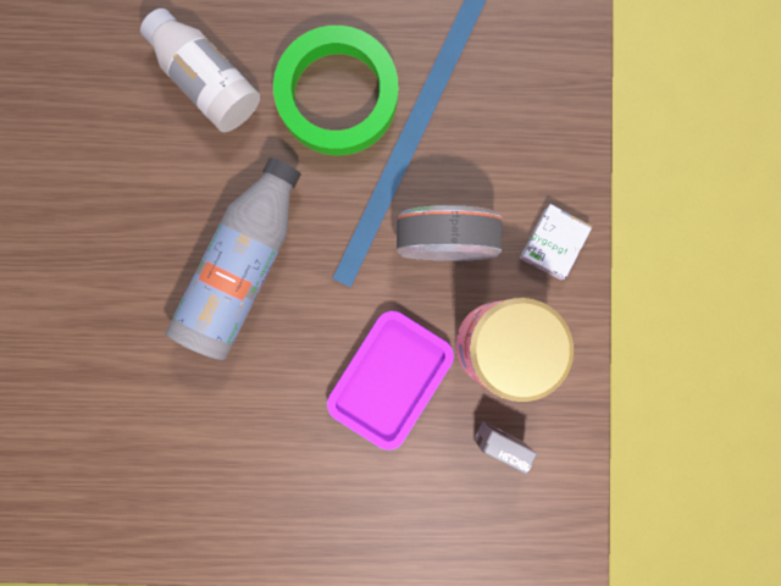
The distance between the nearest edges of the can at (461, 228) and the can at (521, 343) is 3.6 cm.
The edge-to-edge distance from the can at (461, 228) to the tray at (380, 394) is 4.7 cm.
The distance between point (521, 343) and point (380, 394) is 15.3 cm.
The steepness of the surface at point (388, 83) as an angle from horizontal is 0 degrees.
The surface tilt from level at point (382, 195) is 0 degrees.
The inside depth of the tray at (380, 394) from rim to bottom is 1.1 cm.
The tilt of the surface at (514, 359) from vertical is 90 degrees.
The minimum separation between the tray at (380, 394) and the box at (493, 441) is 5.1 cm.
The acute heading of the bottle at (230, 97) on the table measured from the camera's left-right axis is 47 degrees.
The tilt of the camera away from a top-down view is 2 degrees.
